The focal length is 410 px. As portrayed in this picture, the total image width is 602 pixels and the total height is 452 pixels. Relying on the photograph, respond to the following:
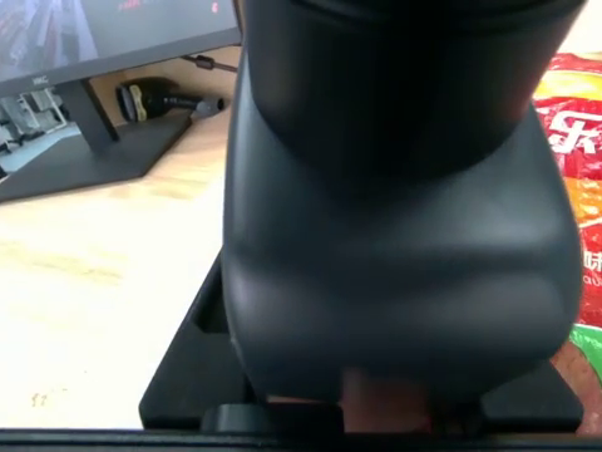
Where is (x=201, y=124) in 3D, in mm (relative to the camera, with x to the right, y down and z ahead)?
(-126, -128, 522)

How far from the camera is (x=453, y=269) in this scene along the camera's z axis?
0.05 metres

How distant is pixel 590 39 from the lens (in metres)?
0.38

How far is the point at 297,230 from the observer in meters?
0.06

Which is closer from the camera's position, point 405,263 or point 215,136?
point 405,263

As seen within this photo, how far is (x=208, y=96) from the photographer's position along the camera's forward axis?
0.56 m

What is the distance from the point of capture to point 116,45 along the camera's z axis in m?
0.41

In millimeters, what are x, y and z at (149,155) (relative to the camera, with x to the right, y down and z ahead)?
(-162, -77, 444)

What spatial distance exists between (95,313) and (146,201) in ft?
0.46

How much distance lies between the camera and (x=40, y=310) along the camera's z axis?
27.4 cm

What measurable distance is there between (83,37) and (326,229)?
460mm

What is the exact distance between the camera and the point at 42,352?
0.782 feet

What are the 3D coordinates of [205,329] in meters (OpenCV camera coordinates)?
(-0.019, 0.021, 0.083)

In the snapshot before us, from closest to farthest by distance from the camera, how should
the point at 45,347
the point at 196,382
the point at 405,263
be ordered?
1. the point at 405,263
2. the point at 196,382
3. the point at 45,347

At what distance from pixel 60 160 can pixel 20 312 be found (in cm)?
29.2

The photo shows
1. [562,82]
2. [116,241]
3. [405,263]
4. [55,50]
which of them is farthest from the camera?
[55,50]

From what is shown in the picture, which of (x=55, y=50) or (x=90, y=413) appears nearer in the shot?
(x=90, y=413)

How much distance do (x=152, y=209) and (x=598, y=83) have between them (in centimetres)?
31.7

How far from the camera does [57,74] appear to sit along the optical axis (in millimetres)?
428

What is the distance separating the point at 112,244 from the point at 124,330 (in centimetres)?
10.9

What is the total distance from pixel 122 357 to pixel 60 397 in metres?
0.03

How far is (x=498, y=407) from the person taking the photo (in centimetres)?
7.0

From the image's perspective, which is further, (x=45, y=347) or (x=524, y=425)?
(x=45, y=347)
